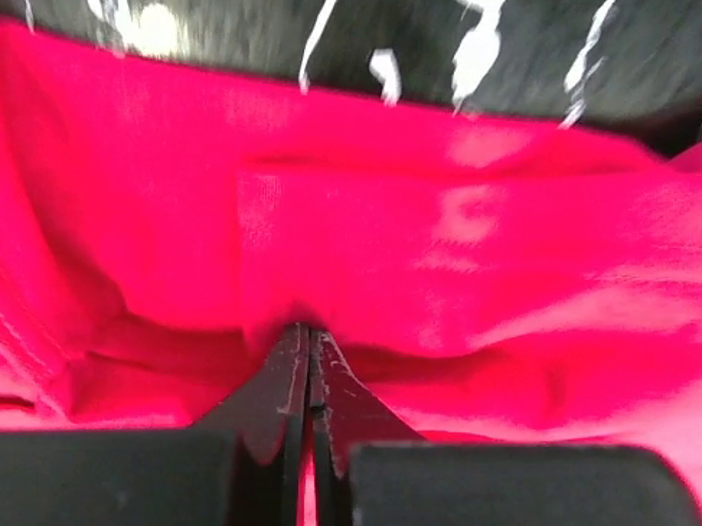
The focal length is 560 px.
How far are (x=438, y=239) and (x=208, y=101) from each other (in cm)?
6.3

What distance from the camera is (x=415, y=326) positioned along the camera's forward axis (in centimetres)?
14.5

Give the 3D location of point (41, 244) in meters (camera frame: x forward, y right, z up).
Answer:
(0.130, -0.075, 0.005)

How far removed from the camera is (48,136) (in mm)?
127

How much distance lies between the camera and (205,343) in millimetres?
152

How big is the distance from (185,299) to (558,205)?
9.7 cm

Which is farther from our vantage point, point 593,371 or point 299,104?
point 593,371

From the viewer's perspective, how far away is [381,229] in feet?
0.454

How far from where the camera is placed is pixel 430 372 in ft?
0.500

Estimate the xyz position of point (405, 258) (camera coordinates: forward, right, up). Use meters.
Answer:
(0.141, 0.013, 0.001)

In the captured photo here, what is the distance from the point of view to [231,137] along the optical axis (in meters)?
0.129

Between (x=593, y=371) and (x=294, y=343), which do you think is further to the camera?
(x=593, y=371)

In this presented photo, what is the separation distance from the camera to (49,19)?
116 mm

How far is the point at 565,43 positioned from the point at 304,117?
0.059 metres

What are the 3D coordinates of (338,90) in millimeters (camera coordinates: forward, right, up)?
(126, -3, 39)

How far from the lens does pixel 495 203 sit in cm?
13.5

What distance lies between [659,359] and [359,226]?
8.9 centimetres

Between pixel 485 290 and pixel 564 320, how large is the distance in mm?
22

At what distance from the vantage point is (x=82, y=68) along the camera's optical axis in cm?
12.0

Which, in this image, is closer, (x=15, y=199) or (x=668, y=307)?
(x=15, y=199)

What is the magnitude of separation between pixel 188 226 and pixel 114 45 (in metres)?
0.044
